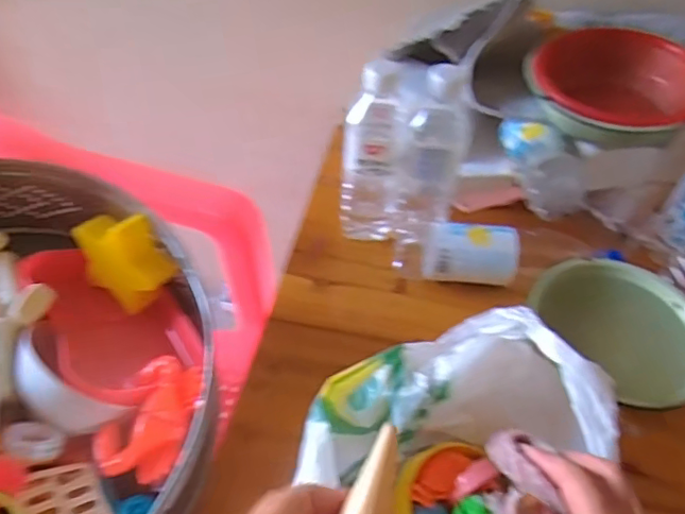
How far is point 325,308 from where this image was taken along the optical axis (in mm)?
634

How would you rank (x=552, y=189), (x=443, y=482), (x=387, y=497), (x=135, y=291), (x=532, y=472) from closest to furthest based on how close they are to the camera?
(x=387, y=497) < (x=532, y=472) < (x=443, y=482) < (x=135, y=291) < (x=552, y=189)

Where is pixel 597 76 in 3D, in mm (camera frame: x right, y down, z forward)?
(307, -216, 714)

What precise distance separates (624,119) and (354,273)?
380 mm

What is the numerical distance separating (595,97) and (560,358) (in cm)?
42.7

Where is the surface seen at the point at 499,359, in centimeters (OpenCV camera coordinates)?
(12.1, 7.9, 45.4)

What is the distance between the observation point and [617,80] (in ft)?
2.300

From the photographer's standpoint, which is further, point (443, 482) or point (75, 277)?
point (75, 277)

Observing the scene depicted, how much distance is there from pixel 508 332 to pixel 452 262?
0.146 m

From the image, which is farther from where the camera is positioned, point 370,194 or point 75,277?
point 370,194

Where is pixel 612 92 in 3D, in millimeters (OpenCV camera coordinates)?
(324, -197, 714)

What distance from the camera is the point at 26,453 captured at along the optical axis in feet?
1.386

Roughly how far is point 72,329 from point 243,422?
0.173 metres

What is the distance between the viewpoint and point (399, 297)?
645mm

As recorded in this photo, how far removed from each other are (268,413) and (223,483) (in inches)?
2.85

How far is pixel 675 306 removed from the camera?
0.592 meters

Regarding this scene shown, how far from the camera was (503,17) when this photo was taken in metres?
0.644

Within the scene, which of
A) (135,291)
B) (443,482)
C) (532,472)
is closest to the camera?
(532,472)

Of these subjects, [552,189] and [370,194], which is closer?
[552,189]

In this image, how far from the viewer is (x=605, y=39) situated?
68.3 cm

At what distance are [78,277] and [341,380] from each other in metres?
0.286

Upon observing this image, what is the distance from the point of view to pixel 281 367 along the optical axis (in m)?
0.580

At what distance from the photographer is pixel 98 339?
518 millimetres
